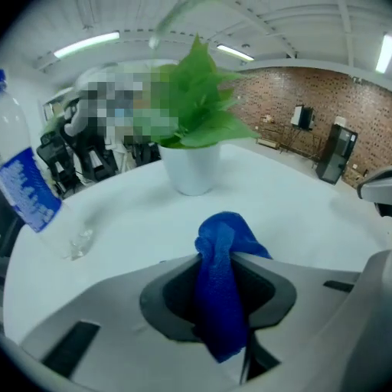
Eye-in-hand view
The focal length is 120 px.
> Is it the point at (268, 139) or the point at (216, 183) that's closer to the camera?
The point at (216, 183)
> Between the point at (264, 178) and the point at (107, 166), which is further from where the shot was taken?
The point at (107, 166)
> Check which of the point at (269, 125) and the point at (119, 215) is farther from the camera.
The point at (269, 125)
